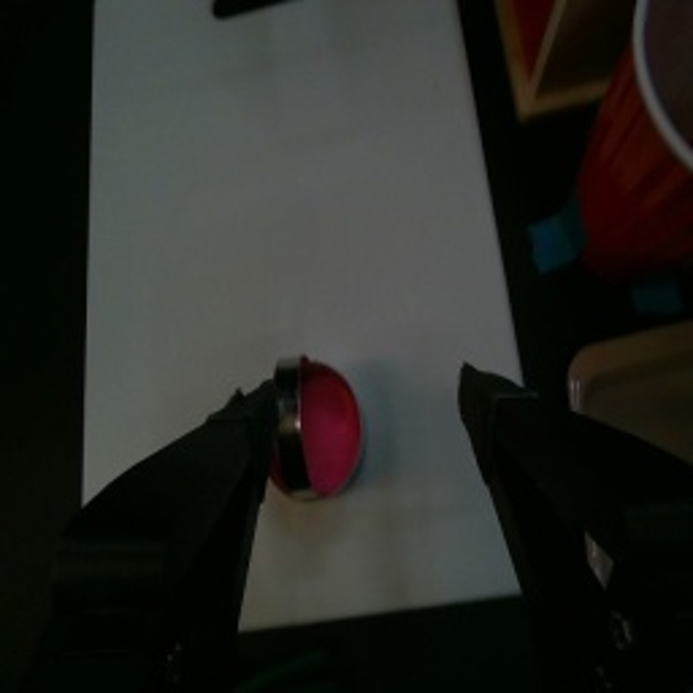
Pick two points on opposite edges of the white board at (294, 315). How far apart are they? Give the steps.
Actual size ≈ 27.7 cm
Edge pixels: (87, 315), (510, 315)
Size in the image = 510 − 87 = 423 px
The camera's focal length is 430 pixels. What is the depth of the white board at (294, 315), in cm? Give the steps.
Distance = focal length × actual size / size in the image = 430 × 27.7 / 423 = 28.2 cm
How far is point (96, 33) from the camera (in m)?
0.340
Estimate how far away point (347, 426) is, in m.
0.239
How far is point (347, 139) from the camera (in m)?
0.284
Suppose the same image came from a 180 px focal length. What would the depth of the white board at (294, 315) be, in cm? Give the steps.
Distance = focal length × actual size / size in the image = 180 × 27.7 / 423 = 11.8 cm
